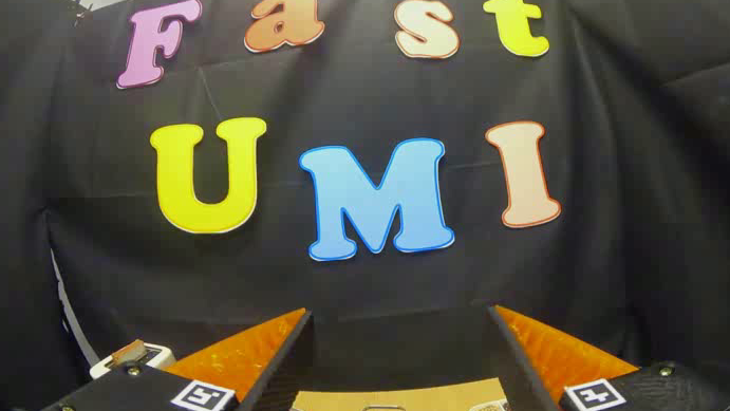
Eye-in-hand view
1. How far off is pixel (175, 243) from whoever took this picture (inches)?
Somewhere near 30.6 inches.
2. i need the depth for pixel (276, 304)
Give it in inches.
Looks like 30.4 inches.
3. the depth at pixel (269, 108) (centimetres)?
That's 80.8 centimetres.
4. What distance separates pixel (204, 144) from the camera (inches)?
It's 31.3 inches away.
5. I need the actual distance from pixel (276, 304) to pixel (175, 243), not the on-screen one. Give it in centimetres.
About 30.5 centimetres, straight-line.
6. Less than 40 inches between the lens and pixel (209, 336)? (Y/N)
Y
